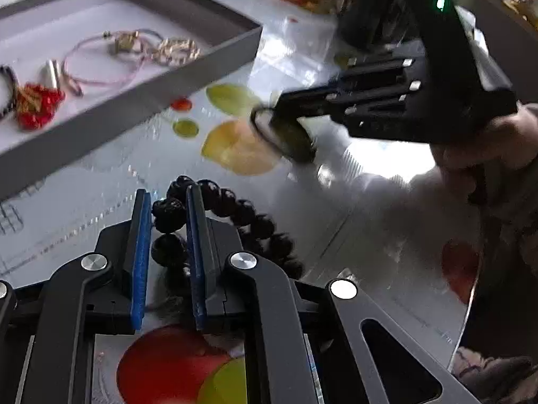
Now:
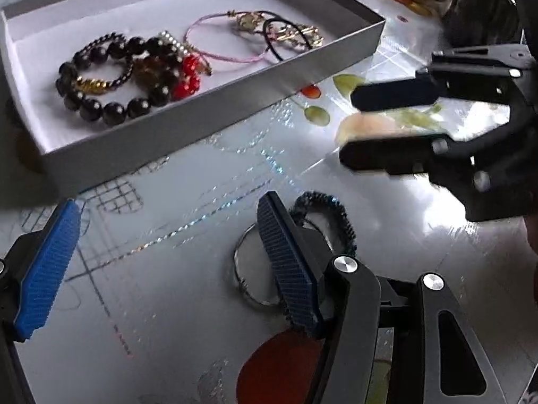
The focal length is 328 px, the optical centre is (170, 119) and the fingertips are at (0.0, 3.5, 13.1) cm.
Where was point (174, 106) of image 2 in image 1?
[43, 132]
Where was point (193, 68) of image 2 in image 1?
[63, 95]
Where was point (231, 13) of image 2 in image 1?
[108, 35]
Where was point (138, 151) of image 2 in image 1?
[15, 177]
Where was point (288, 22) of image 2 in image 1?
[165, 38]
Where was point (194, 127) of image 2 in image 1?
[64, 150]
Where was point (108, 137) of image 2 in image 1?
out of view
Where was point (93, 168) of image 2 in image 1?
out of view
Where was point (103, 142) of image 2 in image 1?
out of view
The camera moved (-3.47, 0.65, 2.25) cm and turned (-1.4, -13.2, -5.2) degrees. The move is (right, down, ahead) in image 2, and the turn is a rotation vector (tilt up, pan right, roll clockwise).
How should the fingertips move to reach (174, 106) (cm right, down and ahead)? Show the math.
In image 1: (43, 132)
Lens distortion: too large to triangulate
Depth by eye ≈ 15.7 cm
Right of the camera = (x - centre x) · depth / focal length = (174 - 170) · 15.7 / 328 = 0.2 cm
Down from the camera = (y - centre y) · depth / focal length = (106 - 119) · 15.7 / 328 = -0.6 cm
From the fingertips = (right, down, depth) - fingertips = (0.2, -0.6, 15.7) - (0.0, 3.5, 13.1) = (0.2, -4.1, 2.6) cm
If I closed now, would that point be between the fingertips? no
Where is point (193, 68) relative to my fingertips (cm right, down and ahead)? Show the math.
In image 1: (63, 95)
Lens distortion: small
Without the rotation = (63, 95) rotated by (1.4, 13.2, 5.2) degrees = (145, 82)
Disparity in x = 145 - 193 = -48 px
Pixels from centre = 145 - 170 = -25 px
Depth = (focal length · move right - pixels from centre · move ahead) / disparity = (328 · (-3.47) - (-25) · 2.25) / (-48) = (-1138.16 - (-56.25)) / (-48) = -1081.91 / (-48) = 22.5 cm
Right of the camera = (x - centre x) · depth / focal length = (193 - 170) · 22.5 / 328 = 1.6 cm
Down from the camera = (y - centre y) · depth / focal length = (68 - 119) · 22.5 / 328 = -3.5 cm
From the fingertips = (right, down, depth) - fingertips = (1.6, -3.5, 22.5) - (0.0, 3.5, 13.1) = (1.6, -7.0, 9.4) cm
If I closed now, would that point be between the fingertips? no
